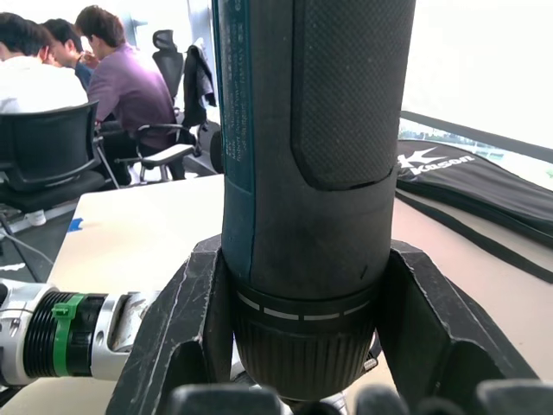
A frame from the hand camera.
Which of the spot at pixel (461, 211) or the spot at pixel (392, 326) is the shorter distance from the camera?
spot at pixel (392, 326)
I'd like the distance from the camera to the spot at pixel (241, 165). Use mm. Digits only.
65
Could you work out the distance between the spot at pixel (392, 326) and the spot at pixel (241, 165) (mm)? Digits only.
48
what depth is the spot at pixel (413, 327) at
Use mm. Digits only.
66
